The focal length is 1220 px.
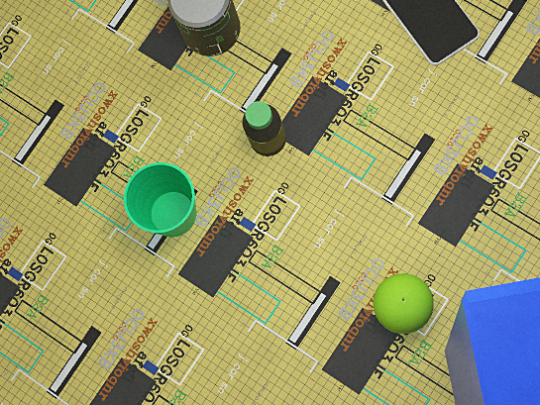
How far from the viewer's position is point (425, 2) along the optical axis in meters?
1.51

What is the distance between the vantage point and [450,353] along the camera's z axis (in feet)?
4.33

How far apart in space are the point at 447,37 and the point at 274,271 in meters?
0.36

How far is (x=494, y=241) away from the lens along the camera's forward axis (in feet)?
4.75

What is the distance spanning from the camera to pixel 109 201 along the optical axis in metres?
1.51

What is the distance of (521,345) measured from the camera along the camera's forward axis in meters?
1.00

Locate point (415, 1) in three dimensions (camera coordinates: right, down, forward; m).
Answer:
(0.180, -0.249, 1.517)

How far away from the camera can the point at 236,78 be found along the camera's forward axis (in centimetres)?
152.8

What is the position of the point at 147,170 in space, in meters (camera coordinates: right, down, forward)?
(-0.144, -0.037, 1.427)

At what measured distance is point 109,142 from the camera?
5.011 ft

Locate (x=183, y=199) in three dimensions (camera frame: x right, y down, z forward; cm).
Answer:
(-10.6, -0.4, 149.6)

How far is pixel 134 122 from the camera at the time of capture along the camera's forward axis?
1530mm

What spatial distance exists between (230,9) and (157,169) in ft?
0.69

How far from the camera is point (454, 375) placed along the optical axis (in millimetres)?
1327
